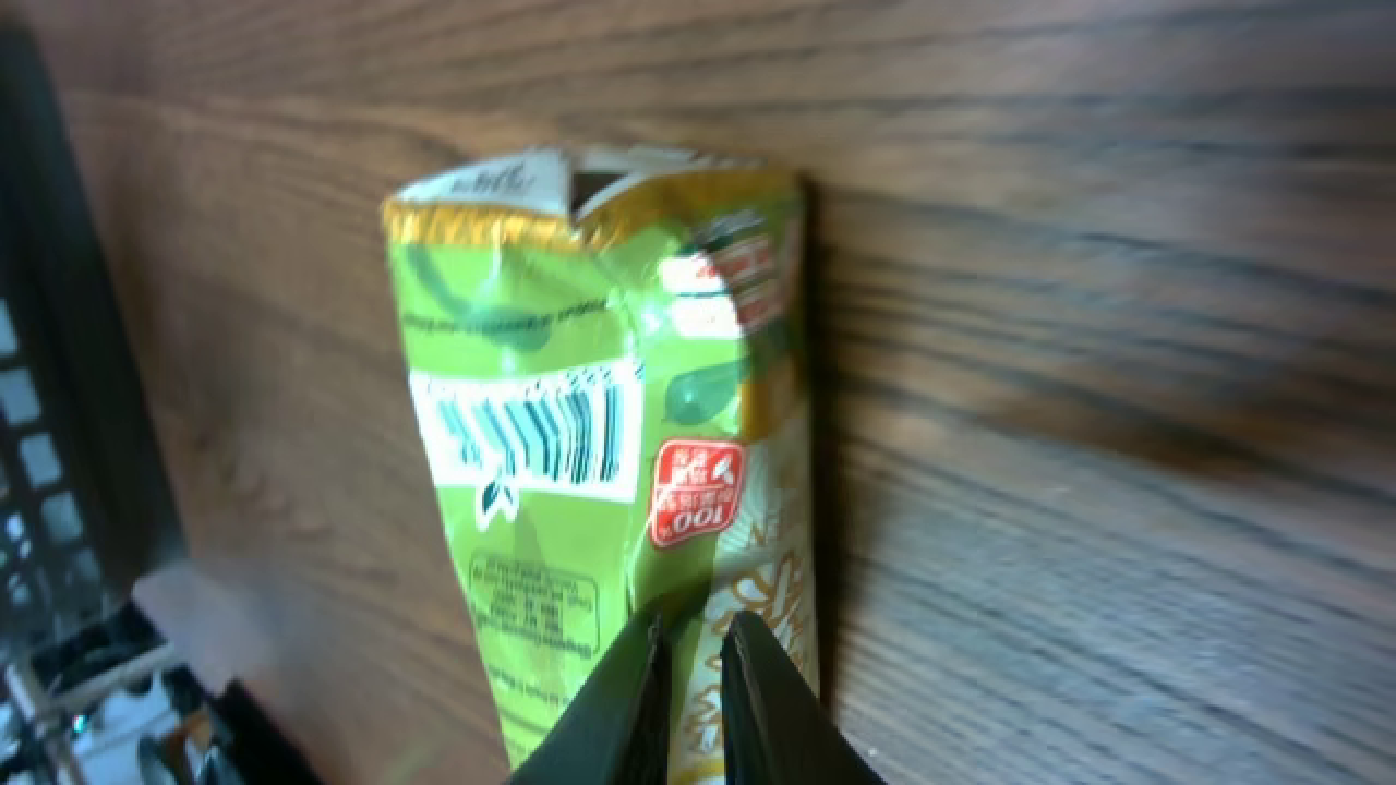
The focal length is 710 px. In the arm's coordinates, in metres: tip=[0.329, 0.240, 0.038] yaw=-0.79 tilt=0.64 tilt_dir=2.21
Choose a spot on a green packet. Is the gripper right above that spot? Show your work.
Green packet: at (670, 317)
Going straight down, the gripper lands at: (846, 507)
Offset right in the image ≈ -0.007 m
Offset up in the image ≈ 0.044 m
Image right, in the arm's axes = (cos(yaw), sin(yaw)) = (cos(-0.79), sin(-0.79)) = (0.704, -0.710)
Image up, in the arm's axes = (-sin(yaw), cos(yaw)) = (0.710, 0.704)
Move = offset right · image right + offset up · image up = -0.007 · (0.704, -0.710) + 0.044 · (0.710, 0.704) = (0.026, 0.036) m
New position = tip + move = (0.329, 0.240) + (0.026, 0.036) = (0.355, 0.276) m
Length of the move = √(0.026² + 0.036²) = 0.044 m
Lined up (within 0.02 m)? 0.044 ≥ 0.02, so no
